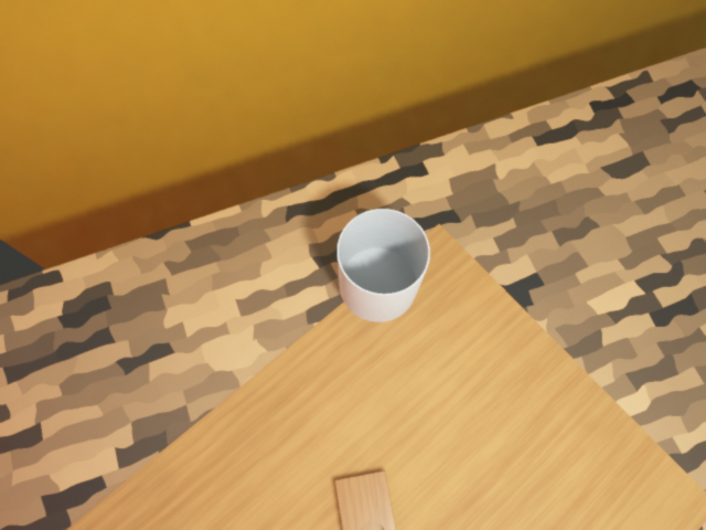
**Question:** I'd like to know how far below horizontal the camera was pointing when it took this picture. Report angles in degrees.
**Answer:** 70

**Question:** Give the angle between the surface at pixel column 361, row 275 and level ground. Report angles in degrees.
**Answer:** 0

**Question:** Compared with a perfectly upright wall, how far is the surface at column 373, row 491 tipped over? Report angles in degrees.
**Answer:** 90

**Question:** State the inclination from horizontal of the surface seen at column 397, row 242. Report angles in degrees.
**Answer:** 89

